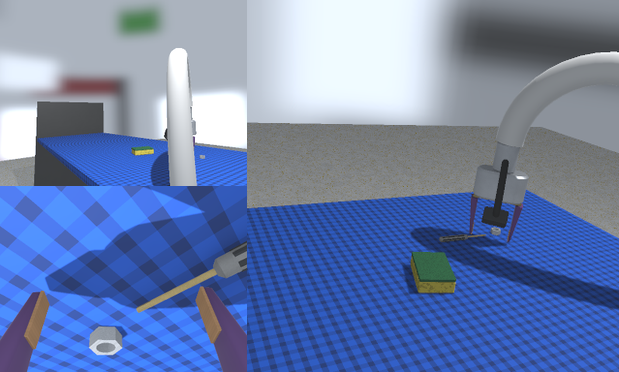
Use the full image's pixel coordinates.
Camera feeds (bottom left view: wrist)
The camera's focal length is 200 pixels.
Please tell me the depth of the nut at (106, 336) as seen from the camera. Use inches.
5 inches.
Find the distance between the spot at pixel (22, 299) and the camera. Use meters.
0.11 meters.
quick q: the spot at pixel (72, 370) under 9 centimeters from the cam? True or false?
False.
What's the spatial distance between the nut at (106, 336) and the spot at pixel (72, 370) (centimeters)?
7 centimeters.
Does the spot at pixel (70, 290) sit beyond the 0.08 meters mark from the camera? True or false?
True.
